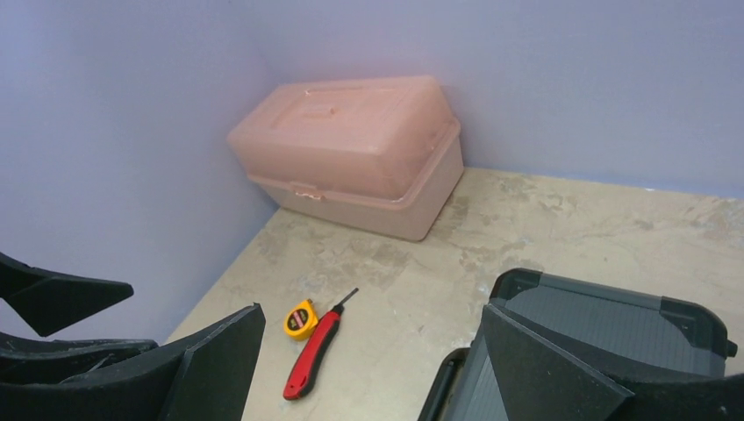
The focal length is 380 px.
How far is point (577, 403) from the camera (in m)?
0.078
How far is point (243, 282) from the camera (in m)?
0.779
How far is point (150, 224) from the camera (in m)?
0.713
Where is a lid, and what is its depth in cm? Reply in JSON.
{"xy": [342, 136], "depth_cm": 58.6}
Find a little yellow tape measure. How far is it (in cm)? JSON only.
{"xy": [301, 322], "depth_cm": 62.5}
